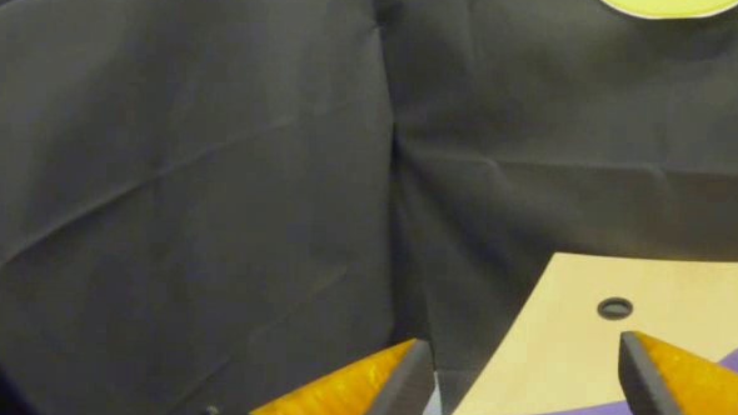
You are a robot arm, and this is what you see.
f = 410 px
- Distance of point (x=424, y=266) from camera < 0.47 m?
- no
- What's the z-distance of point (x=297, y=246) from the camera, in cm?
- About 87.3 cm from the camera.
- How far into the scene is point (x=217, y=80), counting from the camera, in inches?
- It's about 27.7 in away.
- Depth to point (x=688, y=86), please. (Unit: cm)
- 47.9 cm from the camera.
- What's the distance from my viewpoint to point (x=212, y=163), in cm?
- 72.0 cm from the camera.
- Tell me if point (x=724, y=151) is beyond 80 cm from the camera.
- no
